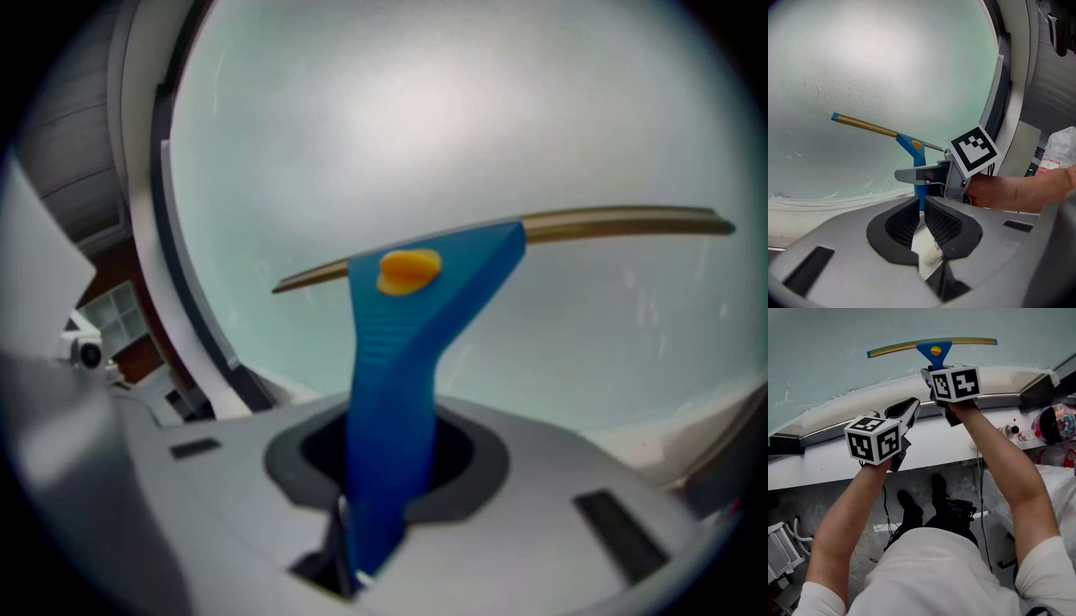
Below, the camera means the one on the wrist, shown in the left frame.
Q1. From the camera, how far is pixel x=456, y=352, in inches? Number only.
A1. 4.7

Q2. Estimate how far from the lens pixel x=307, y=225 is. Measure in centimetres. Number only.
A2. 13.4

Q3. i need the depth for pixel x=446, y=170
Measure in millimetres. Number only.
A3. 75

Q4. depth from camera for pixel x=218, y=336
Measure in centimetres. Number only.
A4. 67.5

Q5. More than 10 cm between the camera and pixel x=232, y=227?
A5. yes

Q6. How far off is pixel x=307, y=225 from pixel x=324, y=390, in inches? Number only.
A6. 9.9

